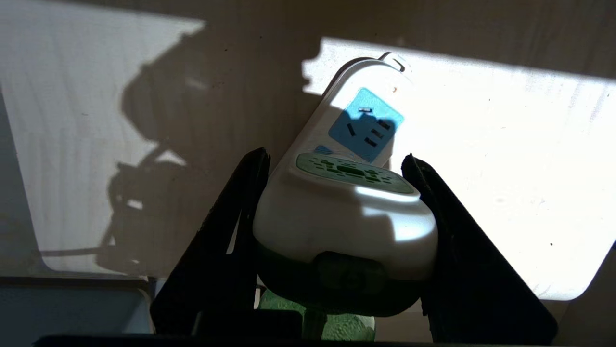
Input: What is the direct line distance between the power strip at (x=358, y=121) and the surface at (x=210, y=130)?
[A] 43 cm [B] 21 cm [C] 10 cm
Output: [C]
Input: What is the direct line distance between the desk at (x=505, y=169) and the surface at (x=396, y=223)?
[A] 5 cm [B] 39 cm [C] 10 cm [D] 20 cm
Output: [D]
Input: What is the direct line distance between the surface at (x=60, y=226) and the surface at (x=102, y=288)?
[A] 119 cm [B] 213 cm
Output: [A]
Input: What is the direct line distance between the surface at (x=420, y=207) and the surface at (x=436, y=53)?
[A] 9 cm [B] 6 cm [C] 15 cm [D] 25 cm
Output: [C]
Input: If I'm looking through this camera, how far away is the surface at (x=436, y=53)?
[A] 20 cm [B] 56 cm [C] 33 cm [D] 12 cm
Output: [A]
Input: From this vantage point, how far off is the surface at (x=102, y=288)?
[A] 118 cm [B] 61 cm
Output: [A]
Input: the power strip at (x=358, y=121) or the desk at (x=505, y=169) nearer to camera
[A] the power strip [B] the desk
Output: [A]
